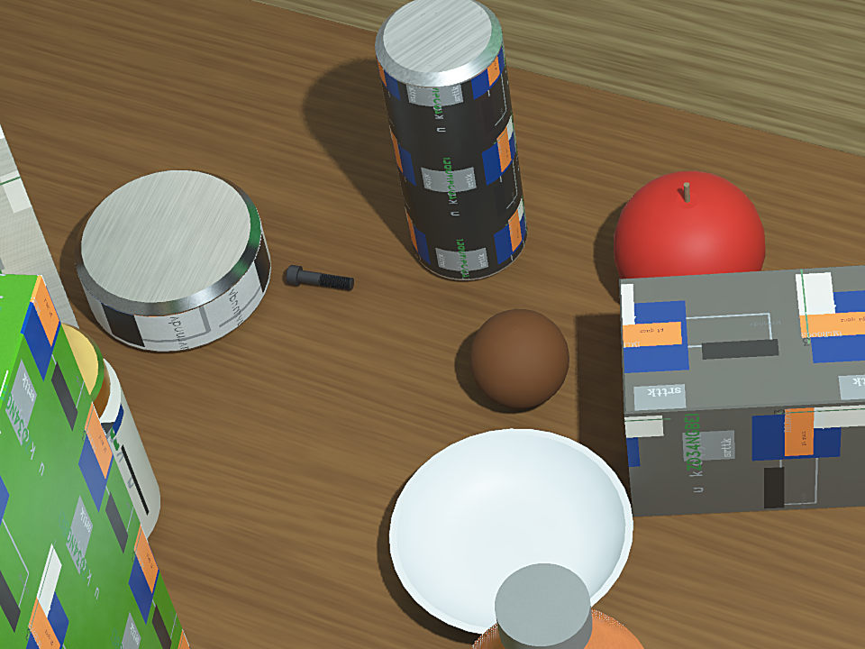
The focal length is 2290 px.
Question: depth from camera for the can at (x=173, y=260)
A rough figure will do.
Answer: approximately 102 cm

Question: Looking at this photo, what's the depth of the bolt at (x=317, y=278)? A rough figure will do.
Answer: approximately 104 cm

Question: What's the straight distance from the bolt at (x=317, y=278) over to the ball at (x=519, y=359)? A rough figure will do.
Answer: approximately 12 cm

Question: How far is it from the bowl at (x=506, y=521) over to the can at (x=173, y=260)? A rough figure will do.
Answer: approximately 19 cm

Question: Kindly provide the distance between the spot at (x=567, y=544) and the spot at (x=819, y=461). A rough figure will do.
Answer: approximately 11 cm

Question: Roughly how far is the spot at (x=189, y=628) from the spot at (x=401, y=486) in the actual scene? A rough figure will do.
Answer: approximately 11 cm

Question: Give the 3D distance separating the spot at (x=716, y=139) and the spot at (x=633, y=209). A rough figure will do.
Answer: approximately 11 cm

